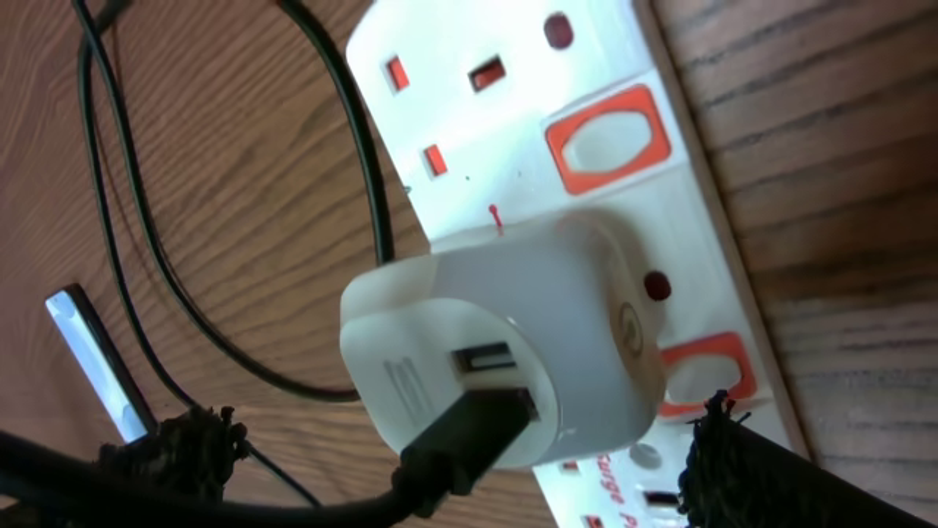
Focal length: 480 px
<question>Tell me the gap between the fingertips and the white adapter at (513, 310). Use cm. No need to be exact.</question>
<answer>about 3 cm</answer>
